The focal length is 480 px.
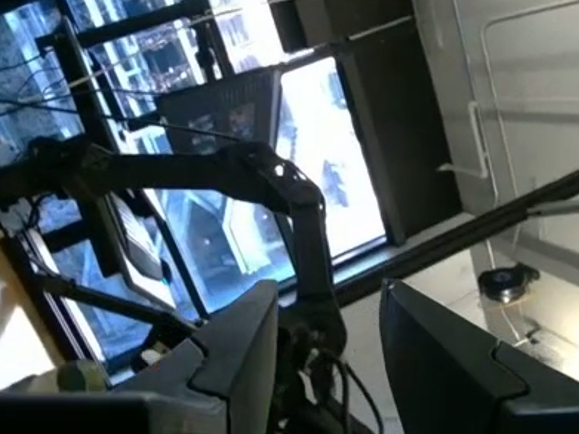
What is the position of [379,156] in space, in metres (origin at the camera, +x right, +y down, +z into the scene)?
(0.659, -0.445, 3.528)

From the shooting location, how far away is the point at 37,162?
0.643m

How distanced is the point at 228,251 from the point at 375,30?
1907 millimetres

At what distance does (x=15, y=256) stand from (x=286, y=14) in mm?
2987

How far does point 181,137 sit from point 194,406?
1479 mm

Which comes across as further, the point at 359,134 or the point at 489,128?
the point at 359,134

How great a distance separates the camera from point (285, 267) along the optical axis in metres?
3.708

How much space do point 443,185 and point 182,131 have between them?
2685 millimetres

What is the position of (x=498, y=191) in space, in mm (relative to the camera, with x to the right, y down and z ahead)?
(1410, -170, 3252)

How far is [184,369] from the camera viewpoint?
6.5cm

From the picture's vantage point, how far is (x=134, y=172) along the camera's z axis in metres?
0.641

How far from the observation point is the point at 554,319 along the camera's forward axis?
318.6cm

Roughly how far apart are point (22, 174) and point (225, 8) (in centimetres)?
286.8

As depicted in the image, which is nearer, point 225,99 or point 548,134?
point 225,99

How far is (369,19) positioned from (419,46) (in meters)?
0.412

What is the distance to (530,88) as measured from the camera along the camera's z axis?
2684 mm

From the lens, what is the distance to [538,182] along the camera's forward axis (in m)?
2.888

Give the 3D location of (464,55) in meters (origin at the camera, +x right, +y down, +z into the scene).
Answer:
(1.123, -1.039, 3.088)

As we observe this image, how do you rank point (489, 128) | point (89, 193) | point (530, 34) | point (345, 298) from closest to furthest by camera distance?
1. point (89, 193)
2. point (345, 298)
3. point (530, 34)
4. point (489, 128)

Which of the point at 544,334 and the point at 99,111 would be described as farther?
the point at 544,334

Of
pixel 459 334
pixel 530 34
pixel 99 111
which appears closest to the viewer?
pixel 459 334

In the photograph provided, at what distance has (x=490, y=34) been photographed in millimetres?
2821

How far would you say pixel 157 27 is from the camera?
1402mm
